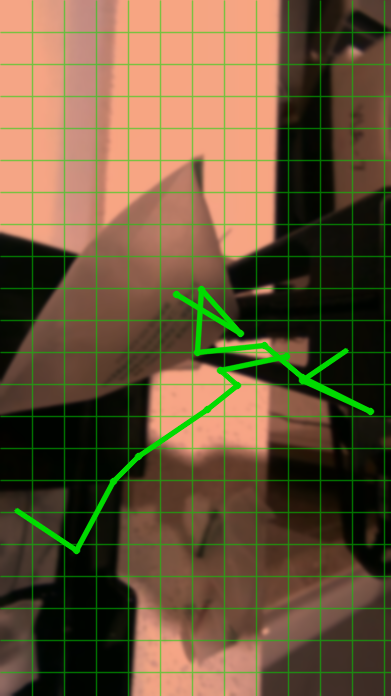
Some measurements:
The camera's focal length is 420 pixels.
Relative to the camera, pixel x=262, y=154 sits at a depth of 11.8 inches.
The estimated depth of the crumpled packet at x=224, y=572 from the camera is 9.2 inches.
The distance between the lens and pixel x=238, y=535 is 9.4 inches.
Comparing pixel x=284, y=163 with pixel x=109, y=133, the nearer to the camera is pixel x=109, y=133.
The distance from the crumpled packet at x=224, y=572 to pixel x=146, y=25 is 12.9 inches.
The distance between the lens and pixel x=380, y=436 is 16.3 inches.
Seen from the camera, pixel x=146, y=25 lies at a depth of 10.3 inches.
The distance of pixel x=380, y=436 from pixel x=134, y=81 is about 14.4 inches.
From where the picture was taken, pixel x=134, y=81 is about 9.8 inches away.
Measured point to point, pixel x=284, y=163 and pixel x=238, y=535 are 15.7 inches apart.
